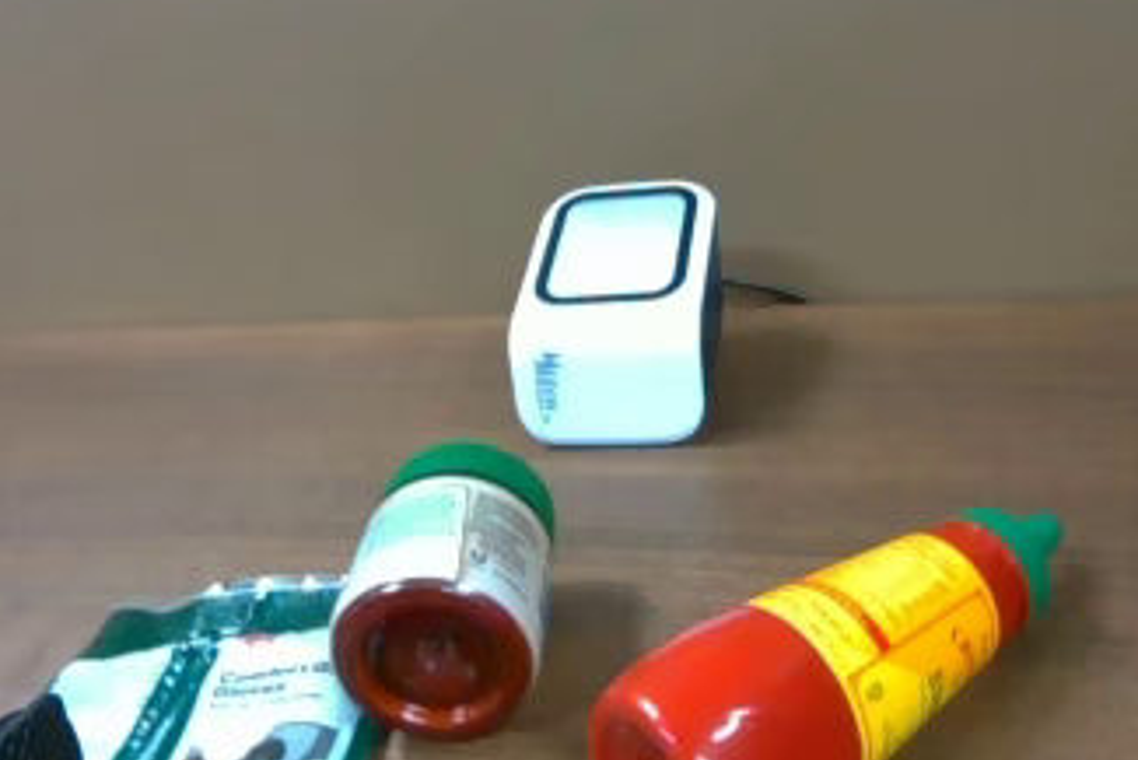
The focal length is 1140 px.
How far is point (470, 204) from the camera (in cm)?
66.2
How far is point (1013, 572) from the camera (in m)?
0.346
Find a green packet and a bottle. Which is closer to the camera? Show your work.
Green packet: at (229, 740), depth: about 35.7 cm
Bottle: at (751, 723), depth: about 27.6 cm
Comparison: 27.6 < 35.7
Answer: bottle
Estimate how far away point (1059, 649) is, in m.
0.360
